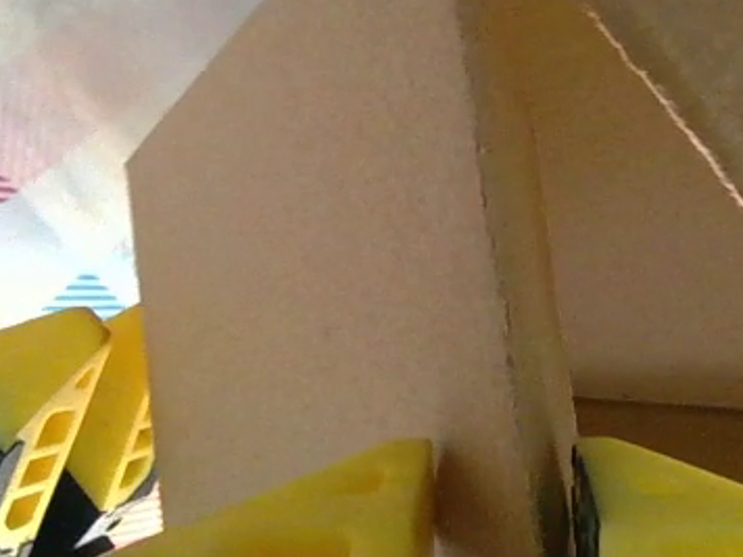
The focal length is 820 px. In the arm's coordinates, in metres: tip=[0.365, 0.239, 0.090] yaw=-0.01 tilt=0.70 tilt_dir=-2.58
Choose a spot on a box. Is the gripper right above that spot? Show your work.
Box: at (572, 126)
Going straight down, the gripper lands at: (504, 480)
Error right in the image ~ -0.036 m (as if seen from straight overhead; perspective puts the point's pixel right of the landing spot)
Error up in the image ~ -0.023 m (as if seen from straight overhead; perspective puts the point's pixel above the landing spot)
Image right, in the arm's axes = (cos(yaw), sin(yaw)) = (cos(-0.01), sin(-0.01)) = (1.000, -0.010)
Image up, in the arm's axes = (-sin(yaw), cos(yaw)) = (0.010, 1.000)
Move = error right * image right + error up * image up = -0.036 * (1.000, -0.010) + (-0.023) * (0.010, 1.000) = (-0.036, -0.023) m
Goal = tip + move = (0.365, 0.239) + (-0.036, -0.023) = (0.329, 0.216) m
Length of the move = sqrt((-0.036)**2 + (-0.023)**2) = 0.043 m
Lined up (within 0.02 m)? 0.043 >= 0.02, so no
